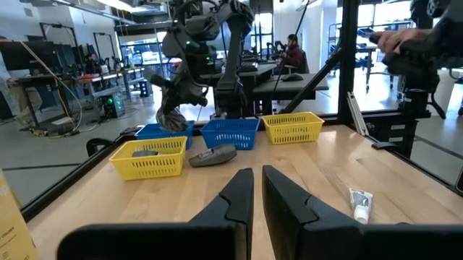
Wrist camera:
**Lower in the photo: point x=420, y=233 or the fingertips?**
Point x=420, y=233

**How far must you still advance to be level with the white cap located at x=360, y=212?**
17.6 cm

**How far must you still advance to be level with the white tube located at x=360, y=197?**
22.3 cm

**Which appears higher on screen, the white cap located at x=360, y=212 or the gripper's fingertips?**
The gripper's fingertips

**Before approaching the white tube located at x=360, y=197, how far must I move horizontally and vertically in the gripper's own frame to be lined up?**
Right by 19.5 cm, then down by 17.2 cm

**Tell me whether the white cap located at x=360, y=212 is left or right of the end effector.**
Right

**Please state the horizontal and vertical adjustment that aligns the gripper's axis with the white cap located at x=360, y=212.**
Right by 16.9 cm, then down by 16.4 cm

